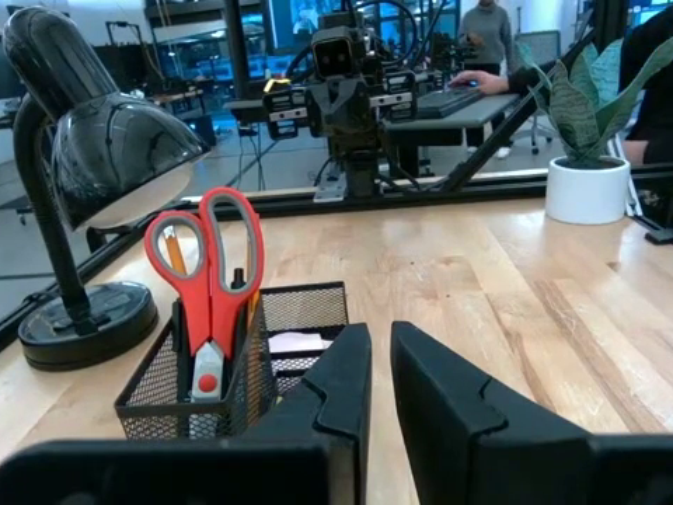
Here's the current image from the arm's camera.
1. How far apart, point to point, are the surface at x=281, y=180 and the surface at x=161, y=298? Give it in m.
Straight line: 2.871 m.
2. Tell me the distance from the viewpoint to the surface at x=548, y=340. Give it in m.
0.375 m or so.
3. How far back from the lens is the surface at x=122, y=195? Give it in m.
It's roughly 0.326 m from the lens.
4. Can you see whether the surface at x=617, y=404 or the surface at x=541, y=101 is farther from the camera?
The surface at x=541, y=101, it's more distant.
